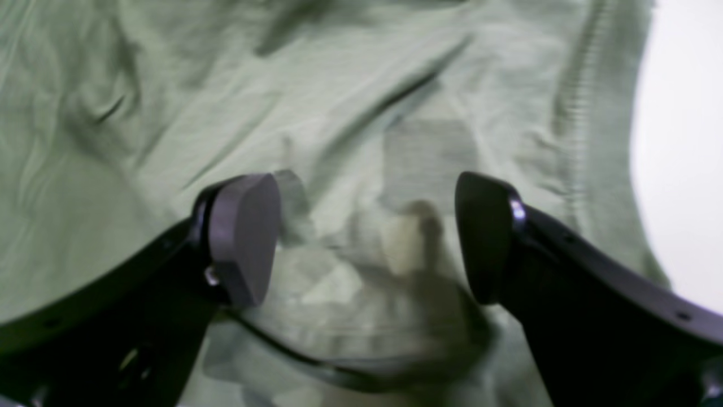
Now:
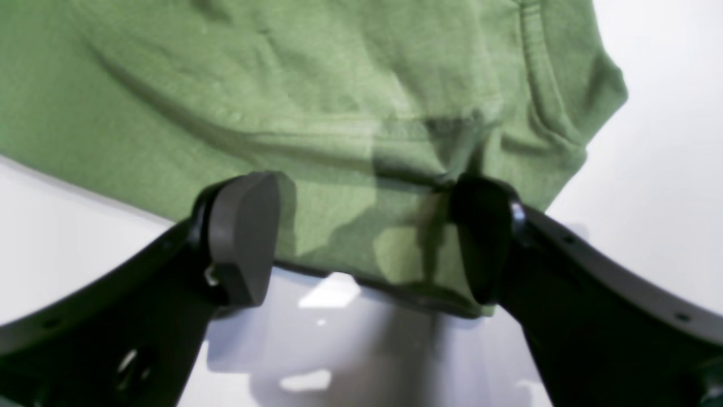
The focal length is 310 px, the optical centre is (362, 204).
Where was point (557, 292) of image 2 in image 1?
on the gripper
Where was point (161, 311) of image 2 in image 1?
on the gripper
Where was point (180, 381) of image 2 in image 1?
on the gripper
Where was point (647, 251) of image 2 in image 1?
out of view
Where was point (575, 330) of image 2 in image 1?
on the gripper
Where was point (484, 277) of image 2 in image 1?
on the gripper
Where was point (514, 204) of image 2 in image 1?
on the gripper
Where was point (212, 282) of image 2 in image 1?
on the gripper
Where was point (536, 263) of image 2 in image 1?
on the gripper
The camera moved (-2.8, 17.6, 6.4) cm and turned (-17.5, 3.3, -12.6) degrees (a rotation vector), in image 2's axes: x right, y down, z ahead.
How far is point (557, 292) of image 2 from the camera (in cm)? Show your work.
Same point in image 1: it moves with the camera, so can't triangulate
Estimated depth ≈ 6.5 cm
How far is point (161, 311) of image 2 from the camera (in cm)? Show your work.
Same point in image 1: it moves with the camera, so can't triangulate
Estimated depth ≈ 6.4 cm
